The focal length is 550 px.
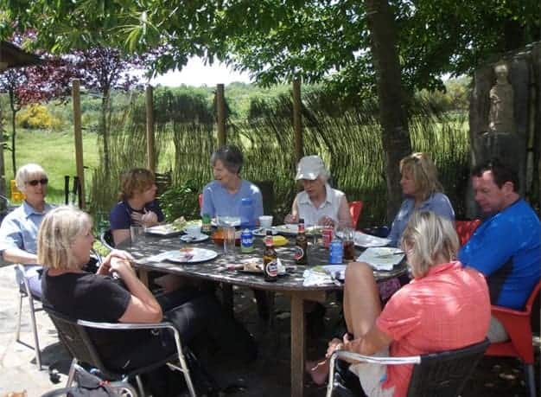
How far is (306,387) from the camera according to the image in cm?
337

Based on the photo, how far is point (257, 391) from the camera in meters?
3.31

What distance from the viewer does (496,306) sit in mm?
2824

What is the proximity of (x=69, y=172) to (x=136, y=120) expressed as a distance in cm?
663

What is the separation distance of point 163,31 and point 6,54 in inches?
123

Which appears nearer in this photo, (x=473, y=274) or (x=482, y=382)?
(x=473, y=274)

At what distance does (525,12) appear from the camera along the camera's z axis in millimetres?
6023

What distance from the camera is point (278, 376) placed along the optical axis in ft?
11.5

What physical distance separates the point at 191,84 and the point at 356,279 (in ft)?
21.3

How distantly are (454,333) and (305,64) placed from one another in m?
5.93

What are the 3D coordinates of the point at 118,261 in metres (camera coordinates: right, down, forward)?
(-0.76, 0.32, 2.74)

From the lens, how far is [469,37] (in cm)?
733

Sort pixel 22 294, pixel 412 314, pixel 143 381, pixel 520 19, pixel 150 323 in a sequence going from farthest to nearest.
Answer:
pixel 520 19 > pixel 22 294 > pixel 143 381 > pixel 150 323 > pixel 412 314

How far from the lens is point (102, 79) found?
1109 cm

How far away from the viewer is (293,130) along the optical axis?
6.97 metres

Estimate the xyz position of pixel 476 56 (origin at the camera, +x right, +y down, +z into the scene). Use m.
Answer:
(2.82, -1.94, 7.51)

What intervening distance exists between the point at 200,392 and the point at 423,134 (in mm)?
4618

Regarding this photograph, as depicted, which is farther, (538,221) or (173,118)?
(173,118)

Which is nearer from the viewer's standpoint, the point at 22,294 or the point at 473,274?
the point at 473,274

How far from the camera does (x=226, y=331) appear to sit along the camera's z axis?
3447 mm

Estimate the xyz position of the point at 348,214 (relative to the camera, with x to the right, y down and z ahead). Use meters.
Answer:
(0.59, 0.12, 4.10)

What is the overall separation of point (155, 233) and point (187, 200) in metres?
3.13

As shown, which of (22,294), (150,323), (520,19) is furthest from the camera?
(520,19)
